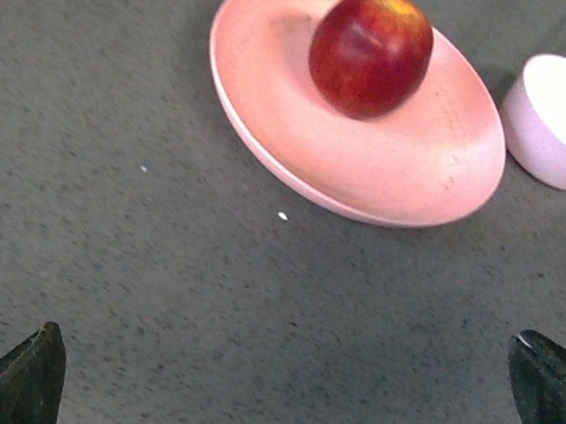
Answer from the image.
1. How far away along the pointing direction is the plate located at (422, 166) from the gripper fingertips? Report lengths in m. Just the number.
0.283
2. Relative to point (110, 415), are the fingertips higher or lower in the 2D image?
higher
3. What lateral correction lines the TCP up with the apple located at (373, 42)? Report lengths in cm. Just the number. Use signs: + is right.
+8.0
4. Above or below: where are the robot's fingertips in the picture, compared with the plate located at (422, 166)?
below
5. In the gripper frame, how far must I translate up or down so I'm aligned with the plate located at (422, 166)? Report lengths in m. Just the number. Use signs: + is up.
-0.086
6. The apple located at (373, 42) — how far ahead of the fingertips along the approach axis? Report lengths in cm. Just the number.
27.7
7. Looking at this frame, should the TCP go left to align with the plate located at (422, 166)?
no
